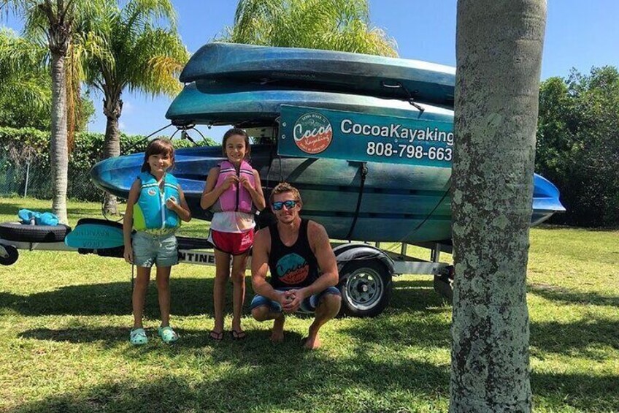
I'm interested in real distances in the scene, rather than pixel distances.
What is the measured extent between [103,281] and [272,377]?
148 inches

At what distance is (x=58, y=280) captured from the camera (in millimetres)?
6605

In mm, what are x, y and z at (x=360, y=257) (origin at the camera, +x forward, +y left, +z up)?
(5273, -495, -498)

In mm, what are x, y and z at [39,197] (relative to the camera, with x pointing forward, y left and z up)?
(20828, 10386, 337)

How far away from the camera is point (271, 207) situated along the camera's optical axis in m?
4.15

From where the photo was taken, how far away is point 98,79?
16.5 metres

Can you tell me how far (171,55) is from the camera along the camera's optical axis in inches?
630

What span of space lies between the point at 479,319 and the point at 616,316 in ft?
15.2

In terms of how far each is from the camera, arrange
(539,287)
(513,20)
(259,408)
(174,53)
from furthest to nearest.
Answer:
(174,53) > (539,287) > (259,408) > (513,20)

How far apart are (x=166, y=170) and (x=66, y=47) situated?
373 inches

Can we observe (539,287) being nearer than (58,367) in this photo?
No

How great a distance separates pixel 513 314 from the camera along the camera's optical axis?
2.23 meters

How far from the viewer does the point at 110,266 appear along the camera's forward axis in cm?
778

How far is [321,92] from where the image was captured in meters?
5.66

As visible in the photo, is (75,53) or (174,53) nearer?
(75,53)

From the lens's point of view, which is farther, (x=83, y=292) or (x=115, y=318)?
(x=83, y=292)

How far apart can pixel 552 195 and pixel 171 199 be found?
182 inches

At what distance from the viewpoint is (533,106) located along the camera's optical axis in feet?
7.02

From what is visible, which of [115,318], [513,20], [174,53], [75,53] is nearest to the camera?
[513,20]

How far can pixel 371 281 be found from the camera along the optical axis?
5.50 metres

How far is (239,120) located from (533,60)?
3.83m

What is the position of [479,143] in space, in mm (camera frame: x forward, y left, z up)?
(2146, -676, 249)

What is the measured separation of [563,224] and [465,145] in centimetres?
2380
